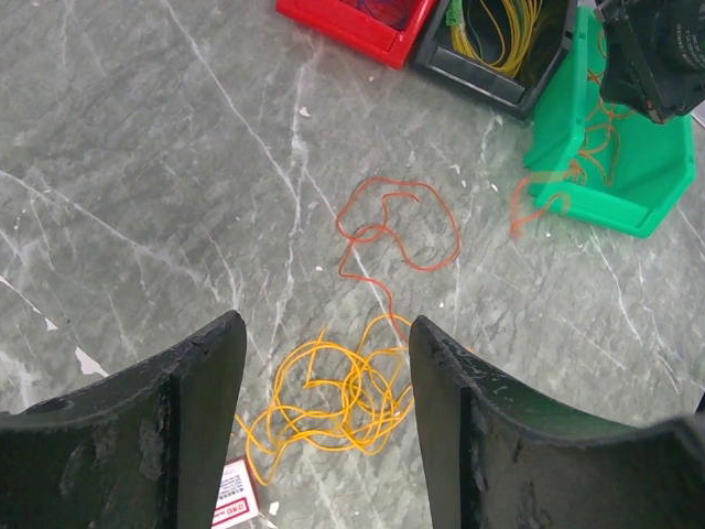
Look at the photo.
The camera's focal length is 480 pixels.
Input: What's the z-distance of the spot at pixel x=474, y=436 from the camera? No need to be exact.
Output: 3in
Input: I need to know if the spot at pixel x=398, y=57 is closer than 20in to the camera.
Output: yep
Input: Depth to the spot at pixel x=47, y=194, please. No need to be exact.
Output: 14in
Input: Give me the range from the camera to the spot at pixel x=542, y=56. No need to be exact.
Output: 17in
